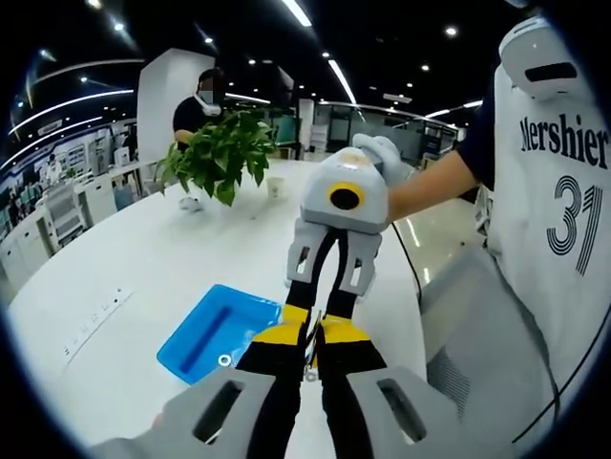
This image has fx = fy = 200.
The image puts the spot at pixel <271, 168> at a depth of 52.6 in.
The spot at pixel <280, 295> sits 14.2 in from the camera.
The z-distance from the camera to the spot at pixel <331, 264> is 17.9 in.
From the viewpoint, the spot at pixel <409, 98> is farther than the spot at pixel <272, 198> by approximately 131.8 in.
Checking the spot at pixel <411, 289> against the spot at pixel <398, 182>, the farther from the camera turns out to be the spot at pixel <411, 289>.
